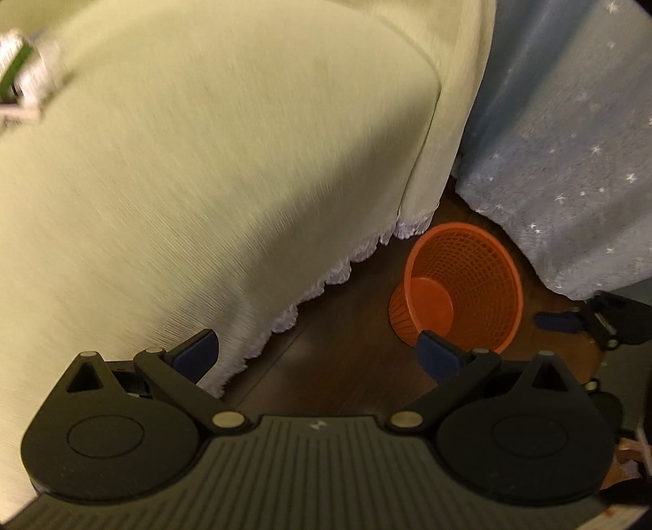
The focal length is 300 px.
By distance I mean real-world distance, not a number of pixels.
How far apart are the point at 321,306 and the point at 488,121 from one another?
40.6 centimetres

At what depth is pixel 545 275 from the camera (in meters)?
0.572

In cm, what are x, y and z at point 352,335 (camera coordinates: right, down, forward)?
(5.3, 11.4, 49.1)

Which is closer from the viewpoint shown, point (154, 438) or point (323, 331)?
point (154, 438)

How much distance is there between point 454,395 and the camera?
0.070 meters

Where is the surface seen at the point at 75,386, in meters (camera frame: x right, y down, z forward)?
(-0.073, 0.036, 0.065)

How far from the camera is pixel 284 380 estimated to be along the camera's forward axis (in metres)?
0.458

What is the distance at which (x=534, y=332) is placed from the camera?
56.7 centimetres

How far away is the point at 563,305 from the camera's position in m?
0.603

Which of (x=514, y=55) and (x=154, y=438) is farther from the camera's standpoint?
(x=514, y=55)

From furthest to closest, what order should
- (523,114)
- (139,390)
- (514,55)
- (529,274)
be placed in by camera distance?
(529,274)
(523,114)
(514,55)
(139,390)

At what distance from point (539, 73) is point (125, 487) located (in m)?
0.506

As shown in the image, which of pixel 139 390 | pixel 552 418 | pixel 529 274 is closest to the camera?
pixel 552 418

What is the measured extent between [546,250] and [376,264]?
0.412 metres

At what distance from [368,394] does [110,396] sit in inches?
18.01

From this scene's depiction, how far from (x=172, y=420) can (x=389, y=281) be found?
491mm

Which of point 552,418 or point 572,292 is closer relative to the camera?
point 552,418

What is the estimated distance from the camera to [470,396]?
7.1 cm

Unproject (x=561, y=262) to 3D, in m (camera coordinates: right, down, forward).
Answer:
(0.548, -0.007, 0.535)

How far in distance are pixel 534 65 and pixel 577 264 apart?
1.516 ft

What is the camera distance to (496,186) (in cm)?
52.3

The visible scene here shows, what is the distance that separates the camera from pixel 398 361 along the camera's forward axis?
0.482 metres

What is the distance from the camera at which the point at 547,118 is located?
0.328 m
